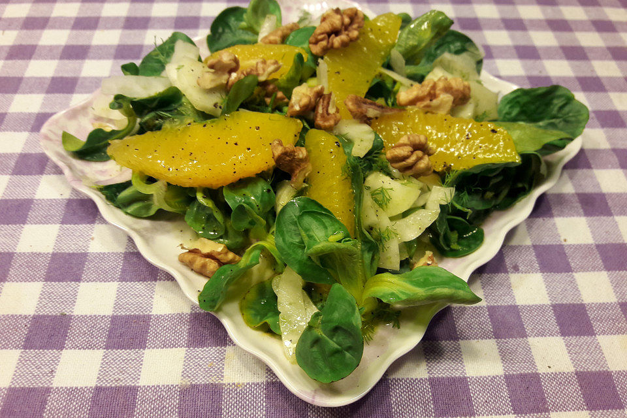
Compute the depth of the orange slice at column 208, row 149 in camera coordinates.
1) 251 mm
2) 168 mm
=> 2) 168 mm
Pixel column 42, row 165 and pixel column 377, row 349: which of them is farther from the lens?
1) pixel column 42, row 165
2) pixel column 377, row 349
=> 1) pixel column 42, row 165
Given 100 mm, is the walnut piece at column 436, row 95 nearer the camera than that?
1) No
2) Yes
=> 1) No
